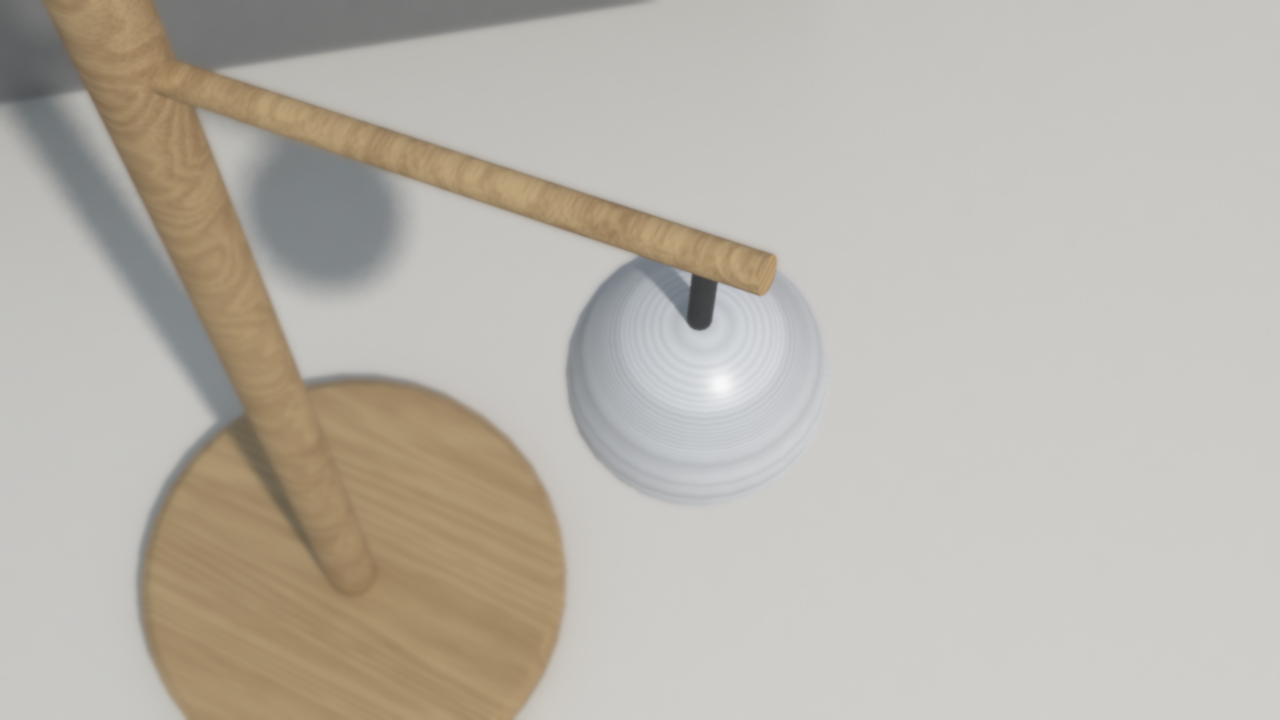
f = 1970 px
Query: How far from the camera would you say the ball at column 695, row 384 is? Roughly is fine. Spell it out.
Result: twenty-six centimetres
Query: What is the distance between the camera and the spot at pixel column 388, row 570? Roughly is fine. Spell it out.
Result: fifty-four centimetres
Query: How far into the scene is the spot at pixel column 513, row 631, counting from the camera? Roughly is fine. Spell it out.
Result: fifty-three centimetres
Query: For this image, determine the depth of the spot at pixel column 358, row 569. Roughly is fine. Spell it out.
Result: fifty-one centimetres
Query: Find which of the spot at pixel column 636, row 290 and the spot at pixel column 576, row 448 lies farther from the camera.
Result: the spot at pixel column 576, row 448
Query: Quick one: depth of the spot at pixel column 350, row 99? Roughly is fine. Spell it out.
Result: sixty centimetres
